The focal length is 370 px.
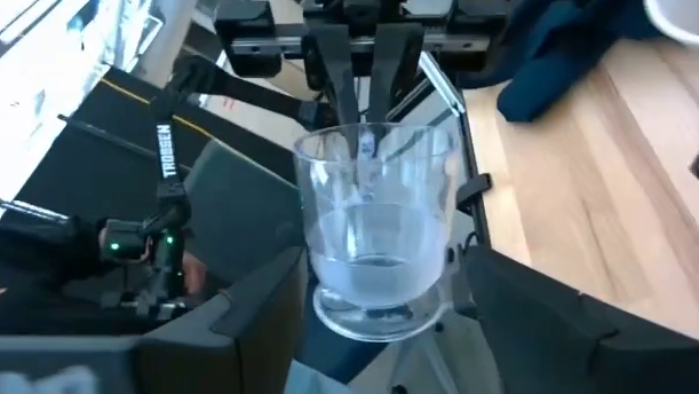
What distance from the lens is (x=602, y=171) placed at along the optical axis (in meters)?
0.370

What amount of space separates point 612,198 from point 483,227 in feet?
0.494

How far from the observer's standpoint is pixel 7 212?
5.805ft

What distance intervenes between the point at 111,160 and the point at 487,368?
2179 mm

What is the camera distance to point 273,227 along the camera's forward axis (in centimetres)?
130.7

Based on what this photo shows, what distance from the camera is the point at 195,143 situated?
2.399 meters

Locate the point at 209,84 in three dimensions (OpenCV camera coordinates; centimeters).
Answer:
(-24.2, -19.5, 64.1)

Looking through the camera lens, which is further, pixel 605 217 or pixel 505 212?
pixel 505 212

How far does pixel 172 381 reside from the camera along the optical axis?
0.041 metres

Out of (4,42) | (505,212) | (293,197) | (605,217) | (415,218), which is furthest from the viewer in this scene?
(4,42)

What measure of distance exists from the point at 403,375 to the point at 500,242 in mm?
1295

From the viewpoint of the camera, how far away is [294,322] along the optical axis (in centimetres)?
9.0

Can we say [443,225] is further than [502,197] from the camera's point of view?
No

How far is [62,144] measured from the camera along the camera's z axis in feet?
6.597

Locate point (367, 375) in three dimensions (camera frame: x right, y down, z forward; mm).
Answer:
(82, 796, 1648)

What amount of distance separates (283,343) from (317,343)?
1234 millimetres

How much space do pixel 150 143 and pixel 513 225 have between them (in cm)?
234.9

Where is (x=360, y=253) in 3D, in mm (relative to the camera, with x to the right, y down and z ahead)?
(5, 24, 156)

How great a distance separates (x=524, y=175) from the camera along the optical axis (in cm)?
44.9

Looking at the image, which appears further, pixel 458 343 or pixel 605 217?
pixel 458 343

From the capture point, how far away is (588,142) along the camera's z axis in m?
0.396

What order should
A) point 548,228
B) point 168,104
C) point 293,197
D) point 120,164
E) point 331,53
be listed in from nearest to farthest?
point 331,53
point 548,228
point 168,104
point 293,197
point 120,164

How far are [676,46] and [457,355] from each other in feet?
4.078
